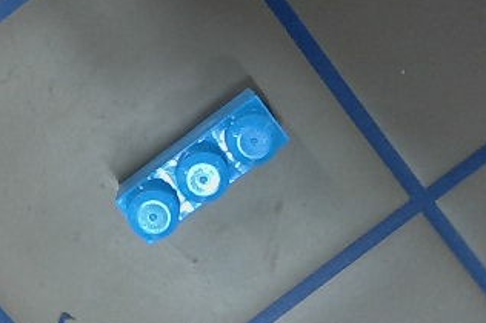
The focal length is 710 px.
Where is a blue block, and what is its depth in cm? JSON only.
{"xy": [242, 136], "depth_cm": 38.4}
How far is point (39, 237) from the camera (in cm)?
41.4
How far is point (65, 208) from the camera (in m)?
0.41
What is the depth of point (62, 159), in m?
0.41
